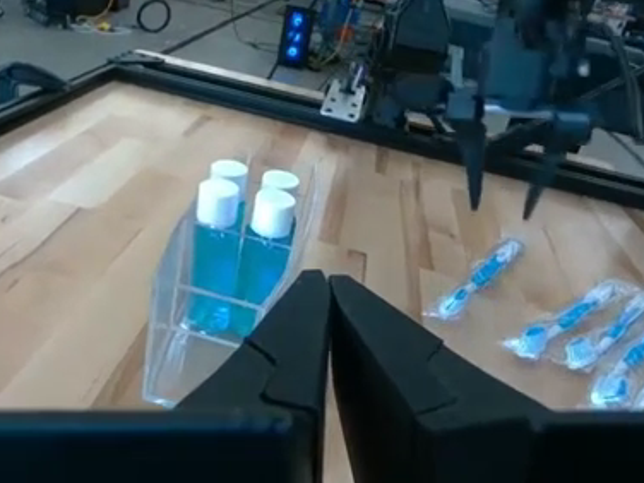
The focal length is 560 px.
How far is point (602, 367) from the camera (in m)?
0.35
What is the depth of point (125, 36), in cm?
340.6
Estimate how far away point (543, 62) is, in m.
0.38
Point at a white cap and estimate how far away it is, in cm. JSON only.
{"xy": [274, 202], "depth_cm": 29.0}
